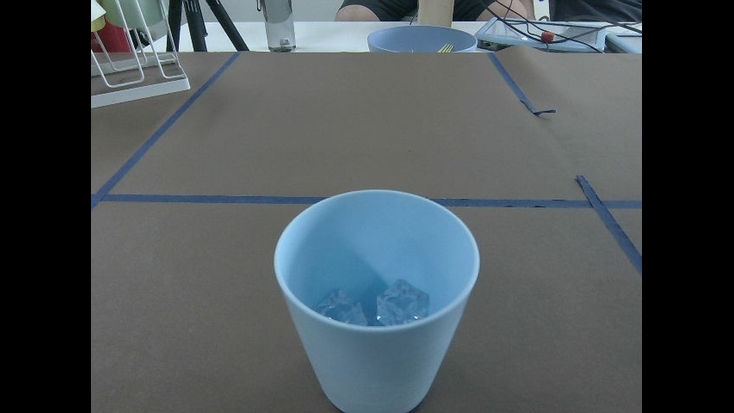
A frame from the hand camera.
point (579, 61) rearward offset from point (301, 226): 426 mm
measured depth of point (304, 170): 361 mm
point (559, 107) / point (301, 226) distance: 410 mm
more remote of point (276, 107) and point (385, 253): point (276, 107)
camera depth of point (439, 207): 171 mm
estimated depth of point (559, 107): 466 mm
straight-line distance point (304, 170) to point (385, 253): 186 mm
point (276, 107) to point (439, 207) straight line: 349 mm
